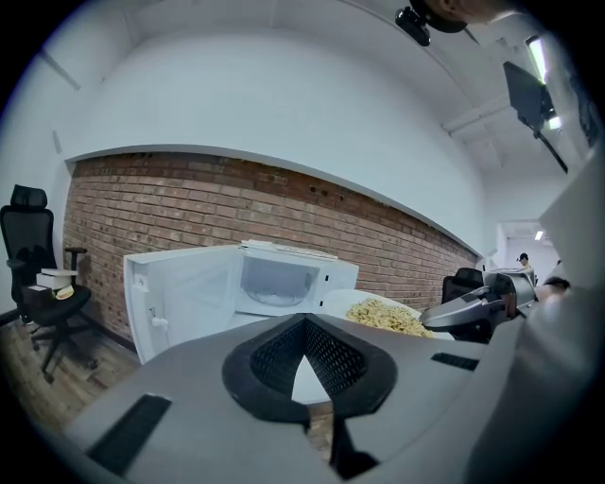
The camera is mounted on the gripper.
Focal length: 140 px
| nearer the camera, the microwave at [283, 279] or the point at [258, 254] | The point at [258, 254] |
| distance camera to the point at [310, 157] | 26 inches |
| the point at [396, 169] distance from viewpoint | 31 inches |
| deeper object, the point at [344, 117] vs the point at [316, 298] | The point at [344, 117] |
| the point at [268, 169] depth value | 30 inches |
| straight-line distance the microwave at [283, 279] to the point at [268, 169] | 24 inches |
